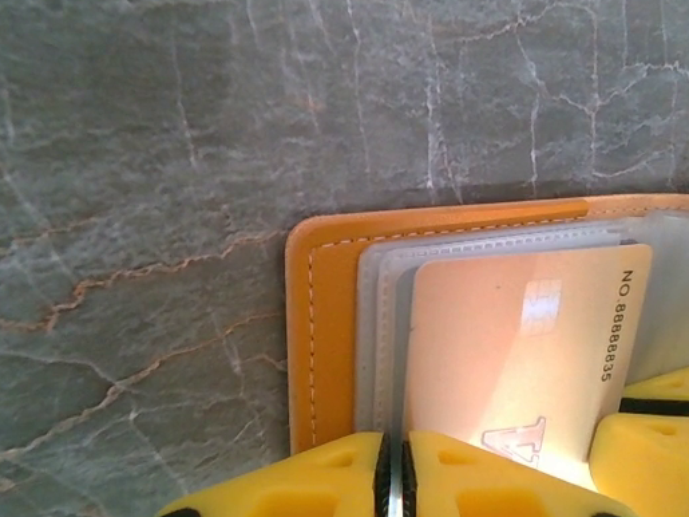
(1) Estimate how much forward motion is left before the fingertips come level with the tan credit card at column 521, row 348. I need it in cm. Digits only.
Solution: 1.2
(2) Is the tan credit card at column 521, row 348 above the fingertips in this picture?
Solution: yes
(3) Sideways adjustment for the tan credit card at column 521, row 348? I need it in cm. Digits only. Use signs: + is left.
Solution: -2.3
